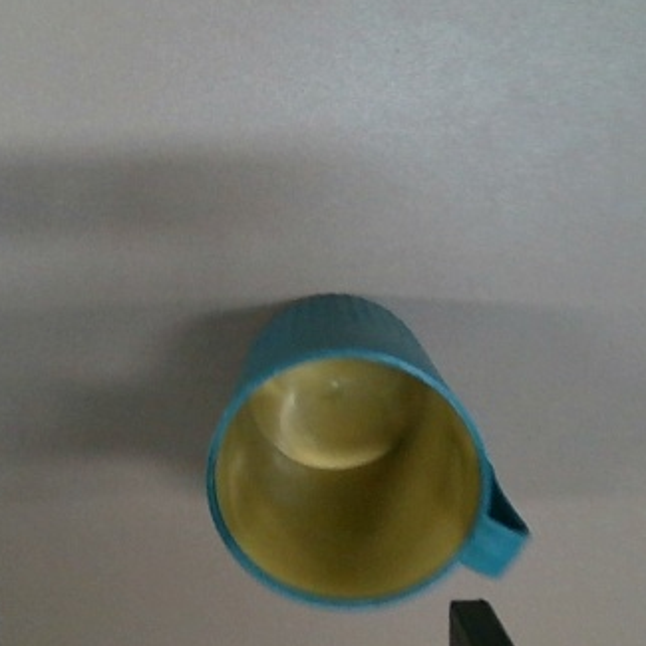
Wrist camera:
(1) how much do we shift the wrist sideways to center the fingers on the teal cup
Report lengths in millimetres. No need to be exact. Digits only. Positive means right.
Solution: 44
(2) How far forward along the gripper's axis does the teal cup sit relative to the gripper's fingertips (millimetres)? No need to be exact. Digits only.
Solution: 147
